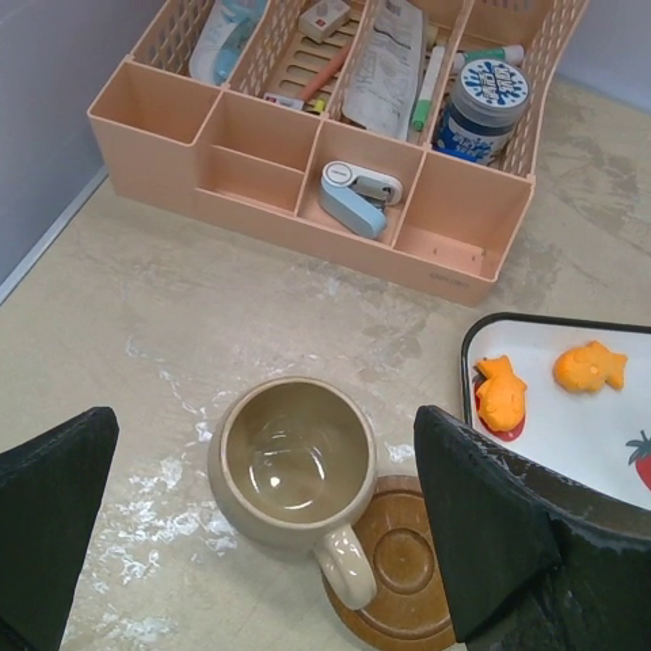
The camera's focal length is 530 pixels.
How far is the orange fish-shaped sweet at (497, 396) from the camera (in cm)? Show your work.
Actual span ≈ 3.7 cm
Edge pixels: (475, 396), (525, 396)
Span in pixels = 525 - 475 = 50 px
Depth = focal length * actual span / span in pixels = 530 * 3.7 / 50 = 39.2 cm
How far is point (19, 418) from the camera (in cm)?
37.1
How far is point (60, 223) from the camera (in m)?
0.464
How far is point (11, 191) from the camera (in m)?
0.435
